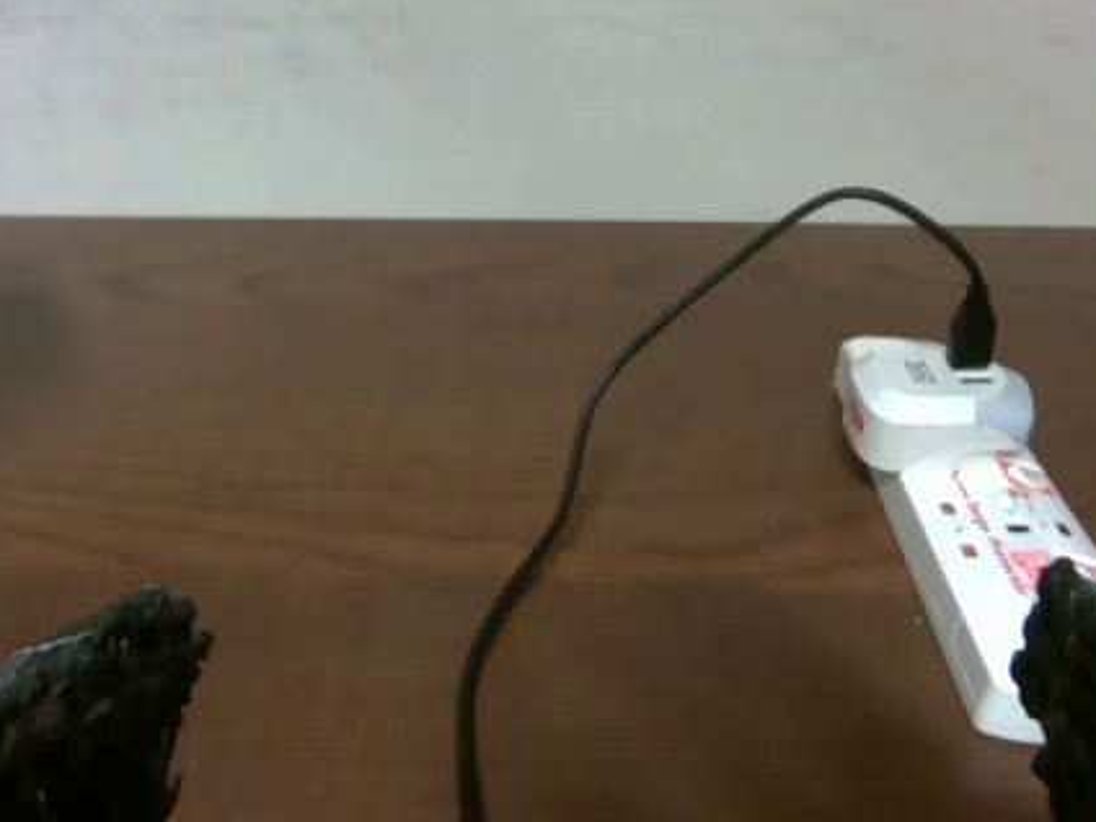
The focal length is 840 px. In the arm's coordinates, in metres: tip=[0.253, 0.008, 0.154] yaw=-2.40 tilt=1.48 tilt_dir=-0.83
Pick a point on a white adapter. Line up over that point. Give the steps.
White adapter: at (937, 420)
Going straight down, the gripper lands: below the picture
Offset right in the picture ≈ 0.127 m
Offset up in the picture ≈ 0.195 m
Picture right, in the arm's axes = (cos(yaw), sin(yaw)) = (cos(-2.40), sin(-2.40)) = (-0.737, -0.675)
Picture up, in the arm's axes = (-sin(yaw), cos(yaw)) = (0.675, -0.737)
Move = offset right · picture right + offset up · picture up = 0.127 · (-0.737, -0.675) + 0.195 · (0.675, -0.737) = (0.038, -0.229) m
Goal = tip + move = (0.253, 0.008) + (0.038, -0.229) = (0.291, -0.221) m
Length of the move = √(0.038² + (-0.229)²) = 0.232 m
Lined up to begin with (within 0.02 m)? 0.232 ≥ 0.02, so no
